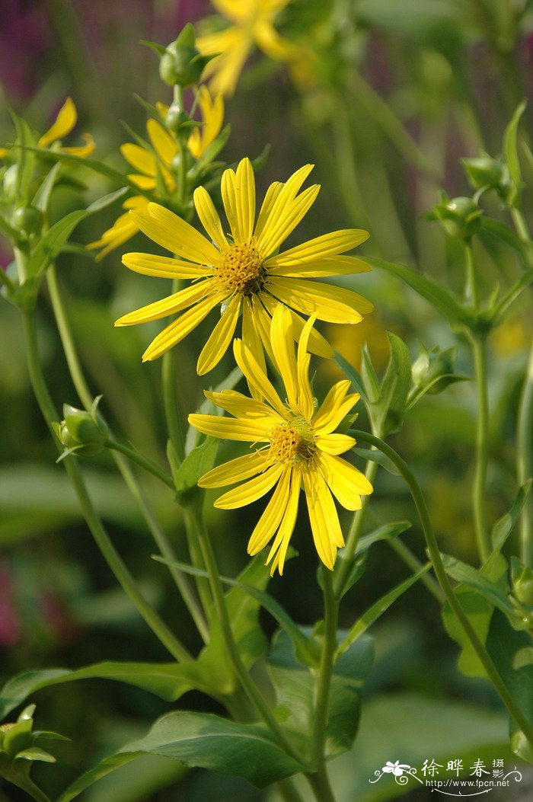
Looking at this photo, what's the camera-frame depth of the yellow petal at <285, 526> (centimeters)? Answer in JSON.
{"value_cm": 36.3}
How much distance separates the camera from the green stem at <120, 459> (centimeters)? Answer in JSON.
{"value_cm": 44.4}
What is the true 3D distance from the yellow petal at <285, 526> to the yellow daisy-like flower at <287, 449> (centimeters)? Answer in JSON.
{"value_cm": 2.2}
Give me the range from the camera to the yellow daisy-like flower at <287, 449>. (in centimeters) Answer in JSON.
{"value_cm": 37.3}
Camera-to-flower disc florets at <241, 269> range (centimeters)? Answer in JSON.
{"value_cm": 37.7}
